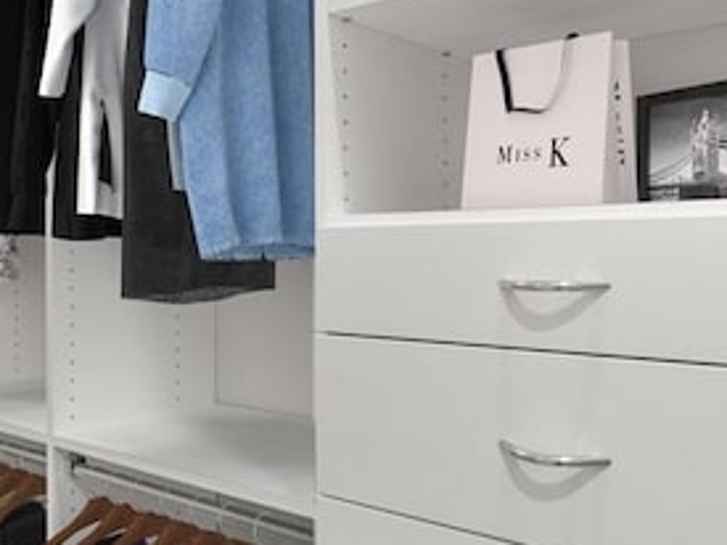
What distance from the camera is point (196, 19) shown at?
118 centimetres

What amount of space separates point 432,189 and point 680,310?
0.61 metres

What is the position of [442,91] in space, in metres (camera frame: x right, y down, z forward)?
(0.13, -0.31, 1.40)

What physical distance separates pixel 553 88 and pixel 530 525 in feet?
1.70

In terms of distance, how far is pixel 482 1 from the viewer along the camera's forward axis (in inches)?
44.6

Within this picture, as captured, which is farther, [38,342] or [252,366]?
[38,342]

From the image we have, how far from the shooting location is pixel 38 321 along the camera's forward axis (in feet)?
7.95

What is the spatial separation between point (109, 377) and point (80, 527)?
303mm

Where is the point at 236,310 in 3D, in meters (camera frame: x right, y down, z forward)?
(-0.29, 0.09, 1.91)

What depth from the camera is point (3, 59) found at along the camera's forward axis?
1.71 meters

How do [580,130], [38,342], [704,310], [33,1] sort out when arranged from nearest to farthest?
[704,310], [580,130], [33,1], [38,342]

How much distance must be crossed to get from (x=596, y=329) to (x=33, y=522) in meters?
1.36

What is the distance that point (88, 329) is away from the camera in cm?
171

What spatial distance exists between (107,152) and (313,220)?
37 cm

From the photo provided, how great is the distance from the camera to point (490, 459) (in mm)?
976

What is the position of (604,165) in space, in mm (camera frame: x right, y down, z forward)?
(286, -128, 992)

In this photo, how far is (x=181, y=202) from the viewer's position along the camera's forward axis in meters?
1.31

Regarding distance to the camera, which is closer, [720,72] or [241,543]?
[720,72]

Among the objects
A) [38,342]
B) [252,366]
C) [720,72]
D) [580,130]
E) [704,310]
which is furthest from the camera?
[38,342]

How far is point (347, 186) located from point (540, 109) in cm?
30

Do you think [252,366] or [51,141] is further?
[252,366]

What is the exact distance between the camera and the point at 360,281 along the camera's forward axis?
1101 millimetres

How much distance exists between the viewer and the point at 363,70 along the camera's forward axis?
1.23 m
